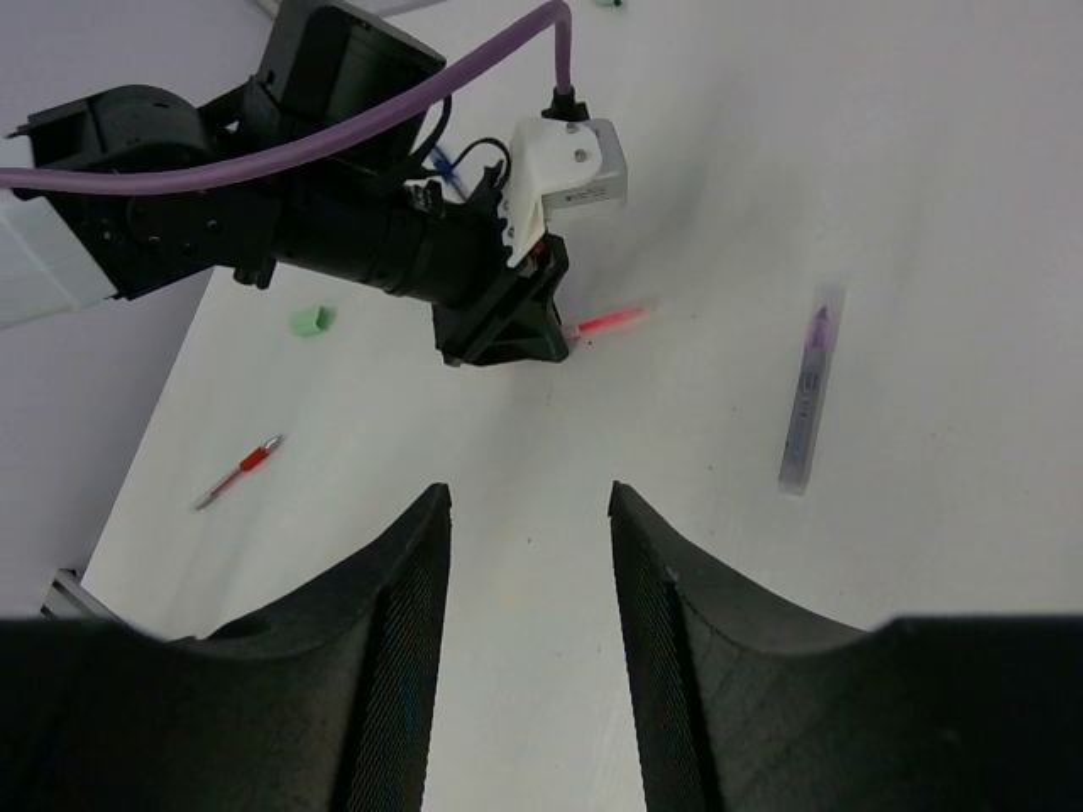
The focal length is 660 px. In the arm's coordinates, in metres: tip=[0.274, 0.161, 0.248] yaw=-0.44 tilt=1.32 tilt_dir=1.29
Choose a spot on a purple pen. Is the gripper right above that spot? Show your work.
Purple pen: at (796, 469)
Where the gripper would land: (779, 605)
Gap right in the picture ≈ 0.020 m
Gap up in the picture ≈ 0.069 m
Picture right, in the arm's axes = (cos(yaw), sin(yaw)) = (cos(-0.44), sin(-0.44)) = (0.905, -0.426)
Picture up, in the arm's axes = (-sin(yaw), cos(yaw)) = (0.426, 0.905)
Move = gap right · picture right + gap up · picture up = 0.020 · (0.905, -0.426) + 0.069 · (0.426, 0.905) = (0.047, 0.054) m
New position = tip + move = (0.274, 0.161) + (0.047, 0.054) = (0.321, 0.215) m
Distance to move = √(0.047² + 0.054²) = 0.072 m
Lined up (within 0.02 m)? 0.072 ≥ 0.02, so no
